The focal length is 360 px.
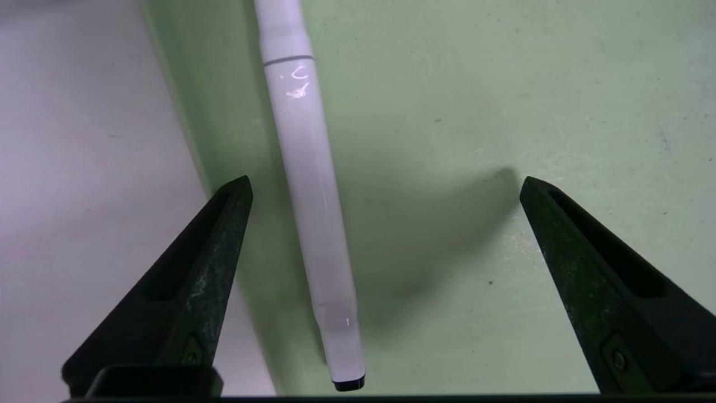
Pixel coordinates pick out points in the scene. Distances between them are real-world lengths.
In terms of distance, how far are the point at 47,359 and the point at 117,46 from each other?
130 mm

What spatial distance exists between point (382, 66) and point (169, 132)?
0.08 metres

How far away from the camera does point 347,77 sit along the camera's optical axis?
12.5 cm

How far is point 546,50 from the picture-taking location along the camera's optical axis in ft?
0.40

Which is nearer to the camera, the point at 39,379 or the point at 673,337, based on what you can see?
the point at 673,337

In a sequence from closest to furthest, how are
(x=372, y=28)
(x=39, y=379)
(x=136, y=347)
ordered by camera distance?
(x=136, y=347) → (x=372, y=28) → (x=39, y=379)

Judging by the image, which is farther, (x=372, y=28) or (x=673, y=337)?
(x=372, y=28)

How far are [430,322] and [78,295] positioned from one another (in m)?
0.14

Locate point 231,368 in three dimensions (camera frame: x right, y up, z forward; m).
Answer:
(-0.051, -0.070, 0.149)

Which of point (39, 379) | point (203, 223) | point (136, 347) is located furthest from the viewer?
point (39, 379)

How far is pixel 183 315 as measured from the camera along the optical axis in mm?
71

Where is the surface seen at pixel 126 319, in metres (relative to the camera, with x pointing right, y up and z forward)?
(-0.044, -0.023, 0.069)

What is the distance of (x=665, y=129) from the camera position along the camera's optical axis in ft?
0.42

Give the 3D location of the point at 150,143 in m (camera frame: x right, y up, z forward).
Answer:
(-0.074, 0.020, 0.131)

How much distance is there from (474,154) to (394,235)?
4.2 cm

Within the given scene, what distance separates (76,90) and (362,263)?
0.12m

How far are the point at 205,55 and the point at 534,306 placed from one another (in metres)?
0.15

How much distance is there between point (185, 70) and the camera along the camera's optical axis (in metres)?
0.13

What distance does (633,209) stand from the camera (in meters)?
0.13

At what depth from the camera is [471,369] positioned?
147 mm

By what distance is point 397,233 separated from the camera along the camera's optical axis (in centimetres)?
13.6

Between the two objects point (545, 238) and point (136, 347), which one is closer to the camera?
point (136, 347)

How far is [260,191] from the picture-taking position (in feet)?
0.44
